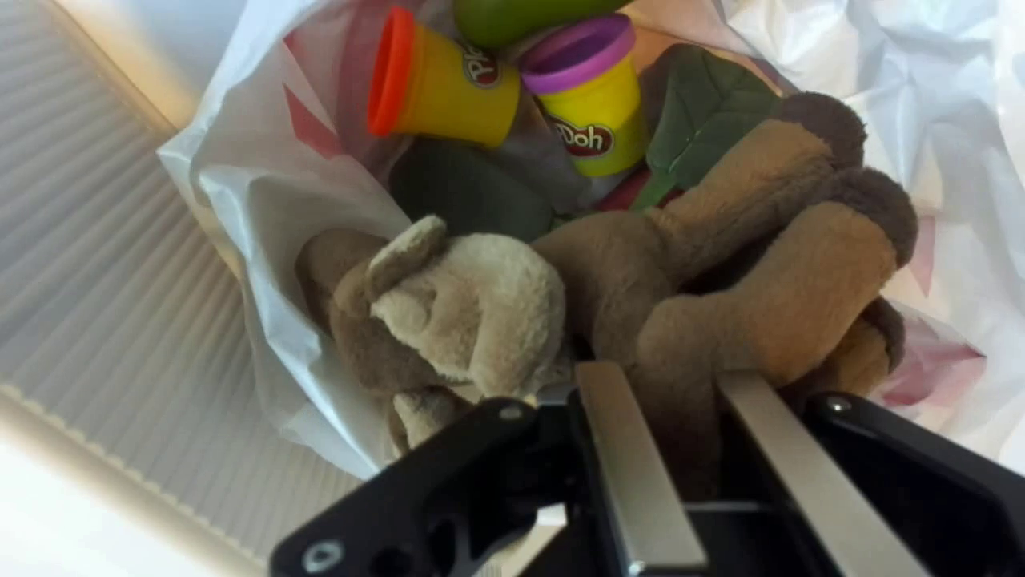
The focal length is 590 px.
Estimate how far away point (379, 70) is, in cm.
22.3
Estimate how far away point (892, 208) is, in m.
0.128
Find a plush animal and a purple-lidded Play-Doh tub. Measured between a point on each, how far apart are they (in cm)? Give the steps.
Plush animal: at (805, 259), depth ≈ 12.3 cm
Purple-lidded Play-Doh tub: at (578, 73), depth ≈ 23.3 cm
Gap across the image ≈ 8.7 cm
Depth gap = 23.3 - 12.3 = 11.0 cm
Distance = √(gap across the image² + depth gap²) = √(8.7² + 11.0²) = 14.0 cm
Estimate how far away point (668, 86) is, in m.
0.258
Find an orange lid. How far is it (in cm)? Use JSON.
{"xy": [389, 82], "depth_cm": 21.7}
